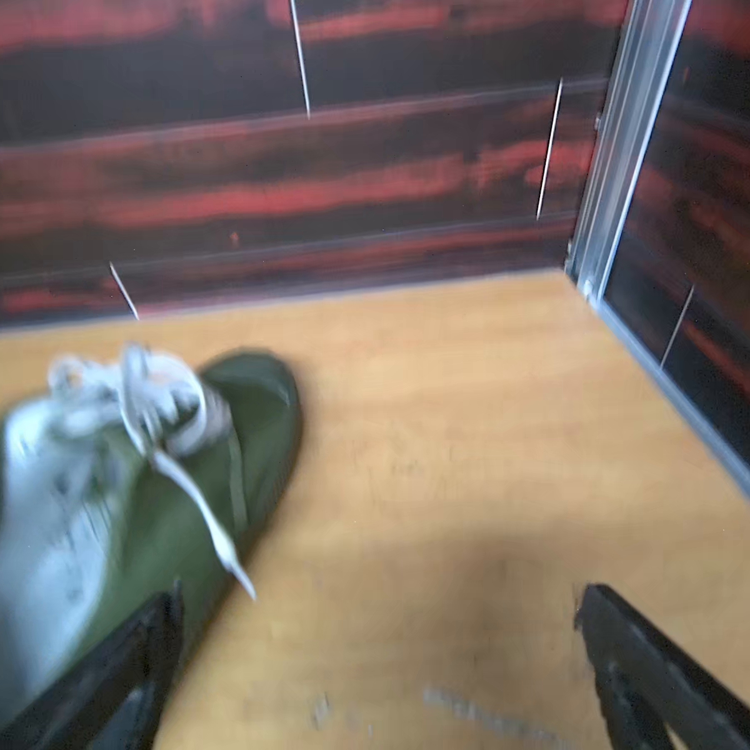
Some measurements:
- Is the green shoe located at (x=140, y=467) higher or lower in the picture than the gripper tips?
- The green shoe located at (x=140, y=467) is higher in the picture.
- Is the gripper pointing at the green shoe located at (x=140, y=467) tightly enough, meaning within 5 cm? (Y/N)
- N
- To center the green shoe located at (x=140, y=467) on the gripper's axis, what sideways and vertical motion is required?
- It's 10.0 cm to the left and 2.8 cm down in the gripper's frame.
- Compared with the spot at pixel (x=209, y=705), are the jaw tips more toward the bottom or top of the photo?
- The jaw tips are nearer the top of the photo than the spot at pixel (x=209, y=705).
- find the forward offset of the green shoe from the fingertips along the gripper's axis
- 8.3 cm along the approach axis.
